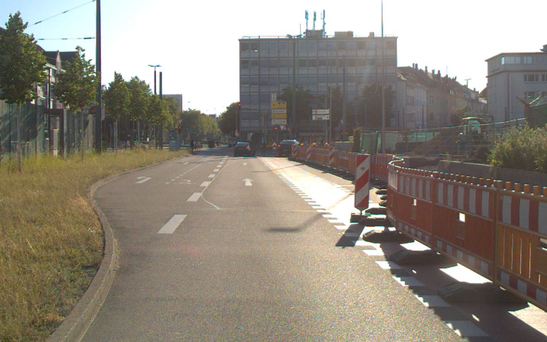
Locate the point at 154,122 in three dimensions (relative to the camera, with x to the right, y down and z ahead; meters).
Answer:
(-11.23, -4.38, 64.38)

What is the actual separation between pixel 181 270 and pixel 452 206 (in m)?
3.36

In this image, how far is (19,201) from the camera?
48.0 feet

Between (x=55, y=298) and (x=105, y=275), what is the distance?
100 cm

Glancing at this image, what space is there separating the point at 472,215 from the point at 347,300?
191 centimetres

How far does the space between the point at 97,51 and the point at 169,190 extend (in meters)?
21.9

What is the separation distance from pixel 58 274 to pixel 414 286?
3.78 meters

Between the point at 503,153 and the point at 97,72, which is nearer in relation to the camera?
the point at 503,153

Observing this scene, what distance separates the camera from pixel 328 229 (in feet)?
41.2

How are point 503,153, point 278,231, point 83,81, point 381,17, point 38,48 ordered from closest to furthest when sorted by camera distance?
point 278,231 < point 503,153 < point 38,48 < point 83,81 < point 381,17

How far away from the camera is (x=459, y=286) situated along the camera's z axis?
7.00 meters

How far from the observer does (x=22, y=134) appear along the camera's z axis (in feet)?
95.8

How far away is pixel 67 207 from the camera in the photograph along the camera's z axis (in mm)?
12935

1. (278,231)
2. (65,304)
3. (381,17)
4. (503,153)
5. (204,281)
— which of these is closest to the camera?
(65,304)

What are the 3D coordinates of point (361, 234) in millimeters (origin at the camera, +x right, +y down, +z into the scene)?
(1492, 1031, 11814)

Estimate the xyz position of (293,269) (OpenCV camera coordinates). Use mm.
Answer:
(237, 1136, 8419)

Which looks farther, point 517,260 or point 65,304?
point 517,260

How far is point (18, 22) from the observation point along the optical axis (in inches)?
966

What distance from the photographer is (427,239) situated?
373 inches

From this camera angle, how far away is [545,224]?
19.2 ft

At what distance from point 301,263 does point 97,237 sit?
314 cm

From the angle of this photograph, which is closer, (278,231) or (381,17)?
(278,231)

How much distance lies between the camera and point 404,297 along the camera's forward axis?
6.94 m
